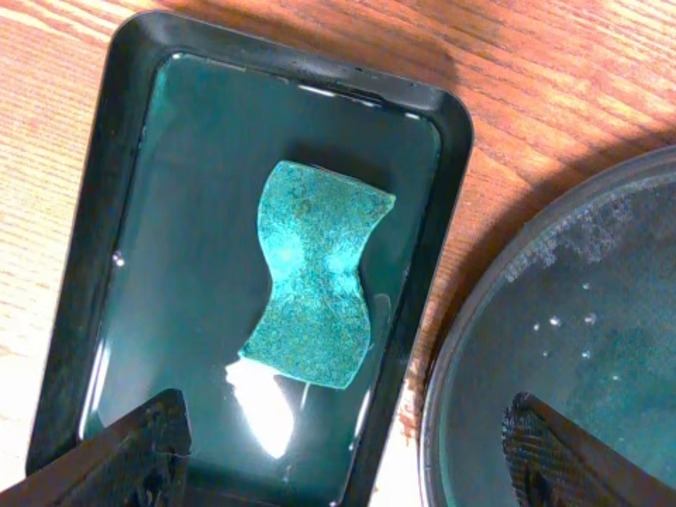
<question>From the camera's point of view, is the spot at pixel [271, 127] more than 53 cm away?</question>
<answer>No.</answer>
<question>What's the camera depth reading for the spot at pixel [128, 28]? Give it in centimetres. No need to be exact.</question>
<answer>24</answer>
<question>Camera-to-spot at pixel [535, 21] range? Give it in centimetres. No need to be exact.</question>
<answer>27</answer>
